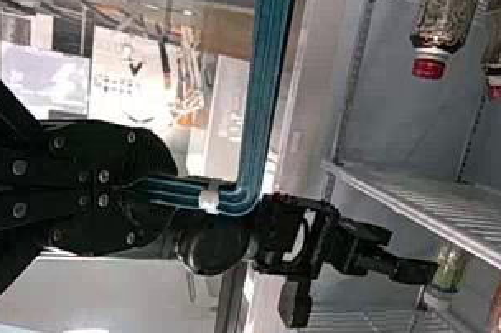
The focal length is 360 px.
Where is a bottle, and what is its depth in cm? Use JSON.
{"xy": [434, 46], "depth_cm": 41.3}
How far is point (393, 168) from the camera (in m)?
0.654
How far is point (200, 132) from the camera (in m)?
0.655
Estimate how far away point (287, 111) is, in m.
0.580
